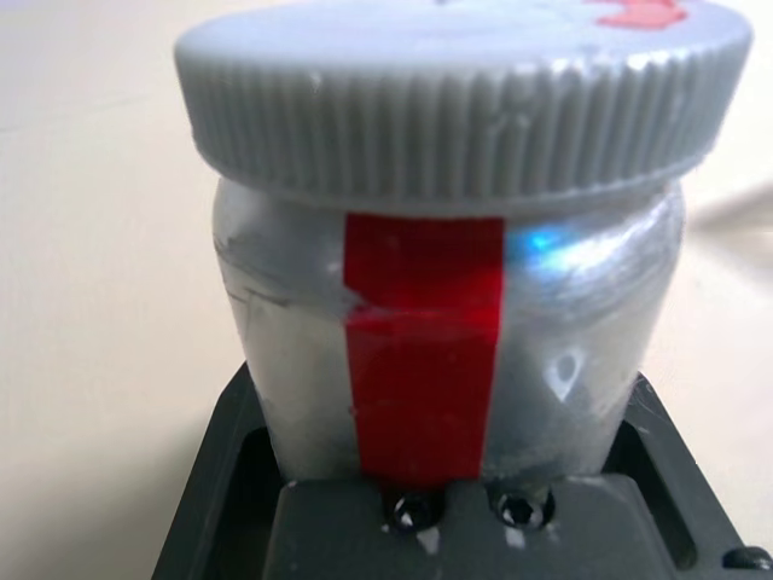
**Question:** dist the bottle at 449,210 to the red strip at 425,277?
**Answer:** ~8 millimetres

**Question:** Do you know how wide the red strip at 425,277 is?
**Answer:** ~17 millimetres

